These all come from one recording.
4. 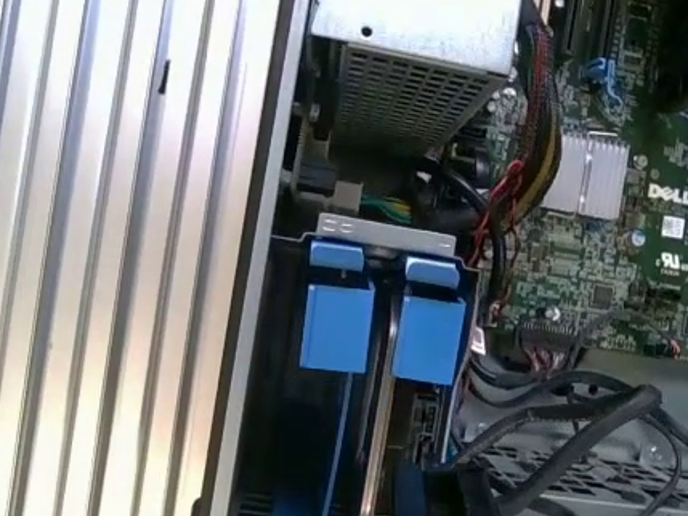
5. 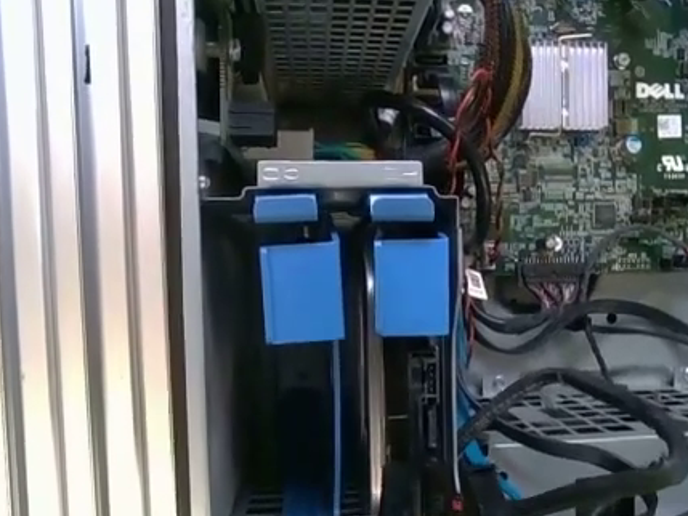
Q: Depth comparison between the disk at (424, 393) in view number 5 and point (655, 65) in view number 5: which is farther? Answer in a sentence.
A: Point (655, 65) in view number 5 is the more distant one.
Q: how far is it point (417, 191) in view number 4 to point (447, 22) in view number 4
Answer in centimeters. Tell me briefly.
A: 11.8 cm
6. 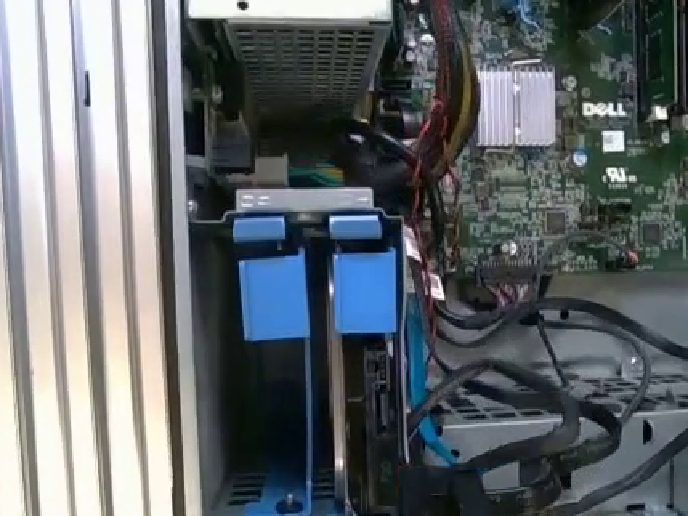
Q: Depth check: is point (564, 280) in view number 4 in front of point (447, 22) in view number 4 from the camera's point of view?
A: no
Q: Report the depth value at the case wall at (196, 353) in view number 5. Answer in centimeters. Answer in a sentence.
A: The case wall at (196, 353) in view number 5 sits about 15.5 cm away.
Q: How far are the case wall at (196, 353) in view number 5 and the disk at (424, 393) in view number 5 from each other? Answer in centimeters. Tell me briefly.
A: Roughly 6.3 cm in a straight line.
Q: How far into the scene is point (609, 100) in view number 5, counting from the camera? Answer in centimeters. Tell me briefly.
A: 31.7 cm.
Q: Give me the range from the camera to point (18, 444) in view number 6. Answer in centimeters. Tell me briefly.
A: 34.3 cm, roughly.
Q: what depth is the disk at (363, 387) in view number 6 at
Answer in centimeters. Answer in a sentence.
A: It's about 21.3 cm away.
